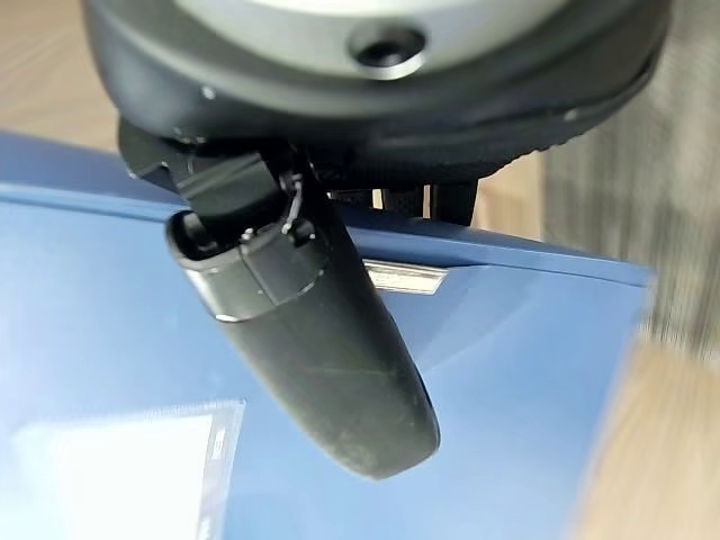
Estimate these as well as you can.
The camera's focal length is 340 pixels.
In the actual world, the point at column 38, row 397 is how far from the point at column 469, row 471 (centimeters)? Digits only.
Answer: 17.1
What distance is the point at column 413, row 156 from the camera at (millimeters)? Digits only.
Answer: 69
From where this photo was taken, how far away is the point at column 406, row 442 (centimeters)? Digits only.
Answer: 9.4
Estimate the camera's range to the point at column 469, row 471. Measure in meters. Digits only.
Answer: 0.159
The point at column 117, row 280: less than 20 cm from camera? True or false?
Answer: True
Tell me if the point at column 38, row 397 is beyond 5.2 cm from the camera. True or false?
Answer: True
